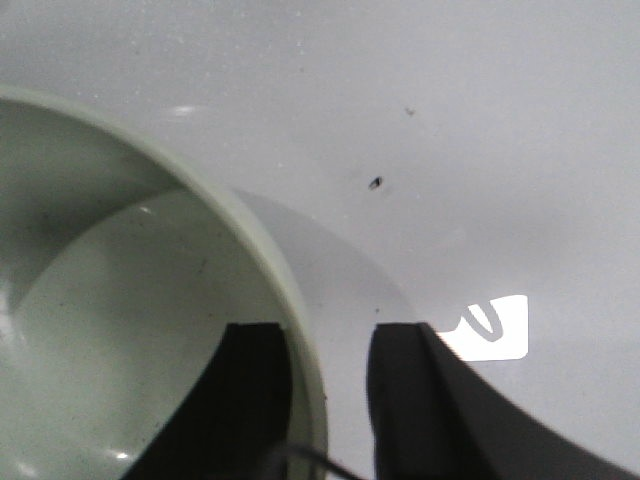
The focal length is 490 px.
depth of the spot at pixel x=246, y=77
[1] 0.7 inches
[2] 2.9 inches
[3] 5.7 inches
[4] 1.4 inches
3
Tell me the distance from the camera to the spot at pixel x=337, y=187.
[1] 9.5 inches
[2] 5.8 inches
2
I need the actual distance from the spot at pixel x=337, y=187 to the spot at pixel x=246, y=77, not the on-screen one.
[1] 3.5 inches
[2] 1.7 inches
2
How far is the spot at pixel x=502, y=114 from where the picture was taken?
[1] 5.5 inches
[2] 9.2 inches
1
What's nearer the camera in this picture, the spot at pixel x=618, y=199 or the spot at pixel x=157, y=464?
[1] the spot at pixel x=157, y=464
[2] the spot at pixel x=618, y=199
1
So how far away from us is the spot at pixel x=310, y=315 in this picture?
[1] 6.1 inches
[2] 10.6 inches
1
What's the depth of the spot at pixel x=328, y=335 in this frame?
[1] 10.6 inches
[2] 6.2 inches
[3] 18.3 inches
2
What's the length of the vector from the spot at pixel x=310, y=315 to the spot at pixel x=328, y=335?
0.3 inches
